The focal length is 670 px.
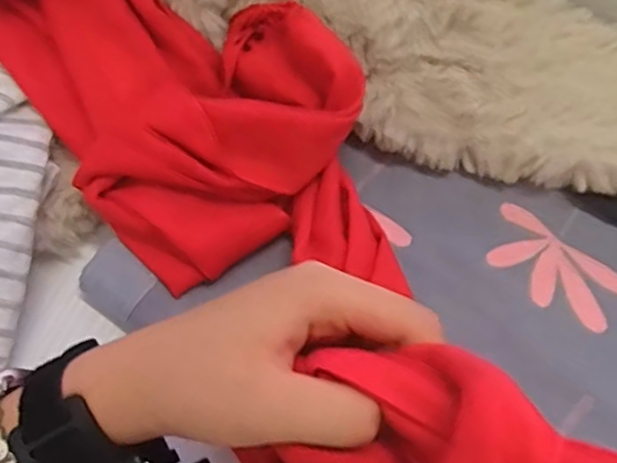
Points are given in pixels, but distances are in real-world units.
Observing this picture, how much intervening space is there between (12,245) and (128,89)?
107mm

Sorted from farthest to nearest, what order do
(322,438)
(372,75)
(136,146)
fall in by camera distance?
1. (372,75)
2. (136,146)
3. (322,438)

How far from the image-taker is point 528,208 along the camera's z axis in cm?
42.3

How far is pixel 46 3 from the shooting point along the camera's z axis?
1.264ft

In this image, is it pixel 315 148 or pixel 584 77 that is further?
pixel 584 77

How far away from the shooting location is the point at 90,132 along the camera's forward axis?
14.57 inches

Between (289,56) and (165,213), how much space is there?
0.110 metres

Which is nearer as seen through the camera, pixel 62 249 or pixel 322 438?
pixel 322 438

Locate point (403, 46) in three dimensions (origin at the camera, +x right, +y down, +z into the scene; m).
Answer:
(0.051, -0.103, 0.401)

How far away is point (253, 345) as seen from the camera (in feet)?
0.763

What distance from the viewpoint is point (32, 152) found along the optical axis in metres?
0.372

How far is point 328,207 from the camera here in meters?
0.380

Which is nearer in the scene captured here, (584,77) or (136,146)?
(136,146)

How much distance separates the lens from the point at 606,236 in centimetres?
41.7

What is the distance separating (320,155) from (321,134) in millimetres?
12

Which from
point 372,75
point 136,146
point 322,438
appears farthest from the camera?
point 372,75

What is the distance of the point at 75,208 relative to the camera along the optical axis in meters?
0.382

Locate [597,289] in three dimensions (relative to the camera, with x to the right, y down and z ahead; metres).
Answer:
(0.163, 0.035, 0.402)

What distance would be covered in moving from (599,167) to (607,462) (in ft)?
0.782

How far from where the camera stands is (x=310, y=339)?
0.246 meters

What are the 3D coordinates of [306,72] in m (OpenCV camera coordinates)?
(-0.003, -0.086, 0.380)

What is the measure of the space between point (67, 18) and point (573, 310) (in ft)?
1.089

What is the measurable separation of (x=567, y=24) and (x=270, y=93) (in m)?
0.186
